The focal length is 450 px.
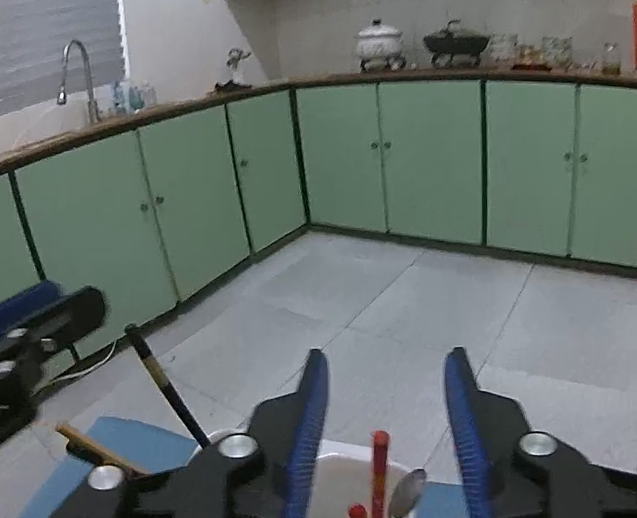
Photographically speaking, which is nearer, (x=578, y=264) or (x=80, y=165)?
(x=80, y=165)

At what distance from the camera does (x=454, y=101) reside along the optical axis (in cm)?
160.7

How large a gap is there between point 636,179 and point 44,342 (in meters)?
1.699

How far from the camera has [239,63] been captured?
7.567 feet

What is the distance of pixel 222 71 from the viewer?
2320 mm

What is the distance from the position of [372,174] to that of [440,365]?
1.016m

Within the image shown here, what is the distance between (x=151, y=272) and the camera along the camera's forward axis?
157.8cm

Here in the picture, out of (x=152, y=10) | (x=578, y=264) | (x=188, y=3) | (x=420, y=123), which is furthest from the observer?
(x=188, y=3)

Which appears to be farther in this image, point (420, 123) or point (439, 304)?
point (420, 123)

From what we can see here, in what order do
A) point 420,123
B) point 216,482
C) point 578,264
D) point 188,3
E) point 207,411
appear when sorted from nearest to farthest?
point 216,482, point 207,411, point 578,264, point 420,123, point 188,3

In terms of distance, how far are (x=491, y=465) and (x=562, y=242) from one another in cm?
175.1

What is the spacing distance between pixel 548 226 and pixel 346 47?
152.3cm

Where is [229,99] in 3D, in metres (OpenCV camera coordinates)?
(-0.381, -0.649, 1.757)

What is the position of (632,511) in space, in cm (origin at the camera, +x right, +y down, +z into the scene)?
(5.5, 4.7, 5.7)

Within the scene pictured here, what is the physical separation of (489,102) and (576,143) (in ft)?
1.181

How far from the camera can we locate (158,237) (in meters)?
1.581

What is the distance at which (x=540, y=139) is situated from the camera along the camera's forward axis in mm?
1456

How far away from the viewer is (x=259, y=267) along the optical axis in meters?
2.035

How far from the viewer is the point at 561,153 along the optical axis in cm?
143.0

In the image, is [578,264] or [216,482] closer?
[216,482]

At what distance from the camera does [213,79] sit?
7.499 ft

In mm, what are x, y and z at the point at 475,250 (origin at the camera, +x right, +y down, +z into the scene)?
(673, -33, 1849)

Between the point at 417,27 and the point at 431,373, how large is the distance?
1752 mm
